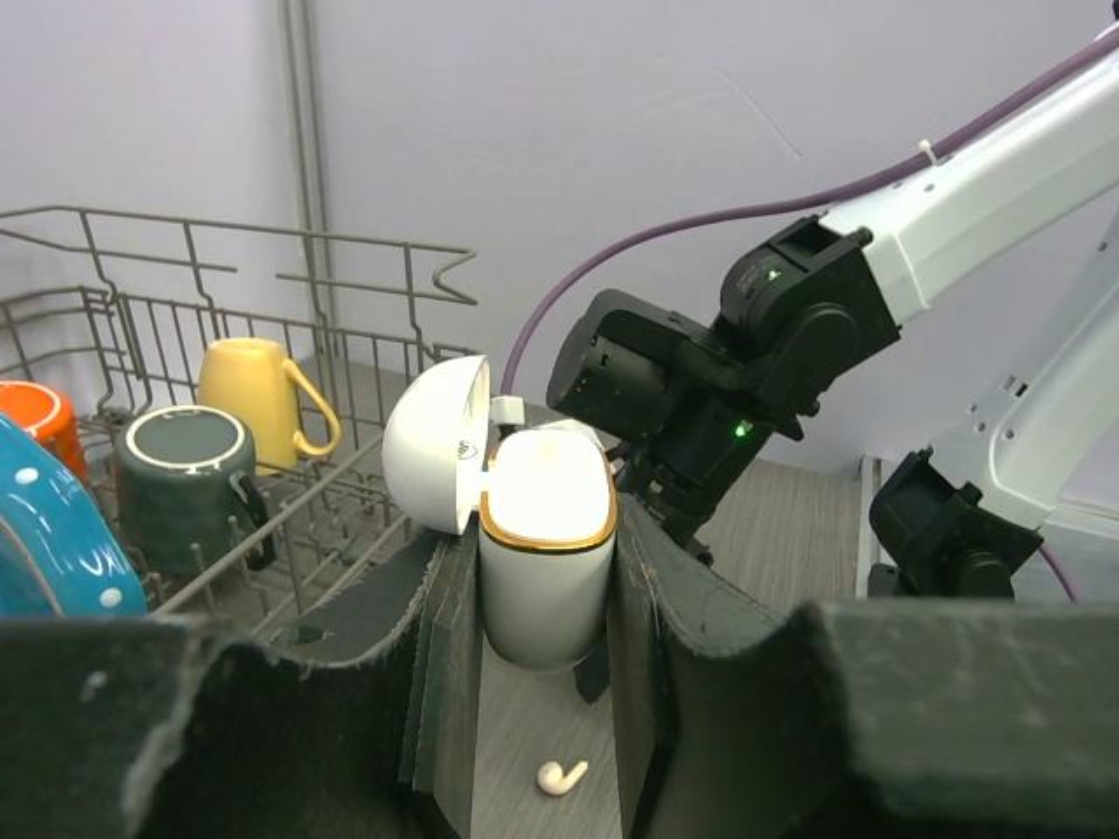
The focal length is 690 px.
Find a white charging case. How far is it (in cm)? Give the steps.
Position in the image: (546, 502)
Endpoints: (427, 370), (600, 627)
Apparent size = √((600 - 427)² + (627 - 370)²) = 310 px
Physical size ≈ 5.2 cm
Depth = focal length × physical size / apparent size = 690 × 5.2 / 310 = 11.6 cm
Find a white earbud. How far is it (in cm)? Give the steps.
Position in the image: (553, 782)
Endpoints: (537, 777), (581, 777)
Apparent size = 581 - 537 = 44 px
Physical size ≈ 2.5 cm
Depth = focal length × physical size / apparent size = 690 × 2.5 / 44 = 39.2 cm
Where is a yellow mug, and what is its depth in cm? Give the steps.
Position in the image: (250, 376)
Endpoints: (213, 342), (309, 455)
Apparent size = √((309 - 213)² + (455 - 342)²) = 148 px
Physical size ≈ 11.8 cm
Depth = focal length × physical size / apparent size = 690 × 11.8 / 148 = 55.0 cm
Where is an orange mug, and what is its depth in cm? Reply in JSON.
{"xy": [37, 409], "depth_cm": 50.0}
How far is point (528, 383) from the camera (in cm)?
86.7
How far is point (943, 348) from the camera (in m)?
0.683
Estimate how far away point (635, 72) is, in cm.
68.6
